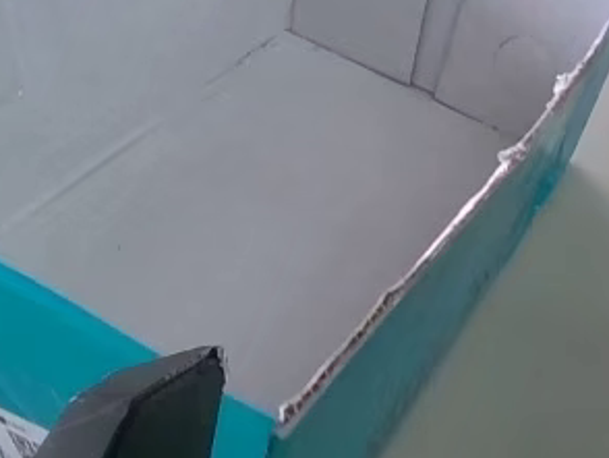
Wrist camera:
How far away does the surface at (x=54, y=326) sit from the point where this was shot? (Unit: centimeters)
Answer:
12.2 centimeters
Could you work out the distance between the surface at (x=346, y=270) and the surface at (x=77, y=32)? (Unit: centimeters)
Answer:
9.9 centimeters
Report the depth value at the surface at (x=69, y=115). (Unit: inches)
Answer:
9.9 inches
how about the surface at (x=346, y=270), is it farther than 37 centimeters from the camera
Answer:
No
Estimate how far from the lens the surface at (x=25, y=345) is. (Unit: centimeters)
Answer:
13.0 centimeters
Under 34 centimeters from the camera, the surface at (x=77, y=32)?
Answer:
Yes
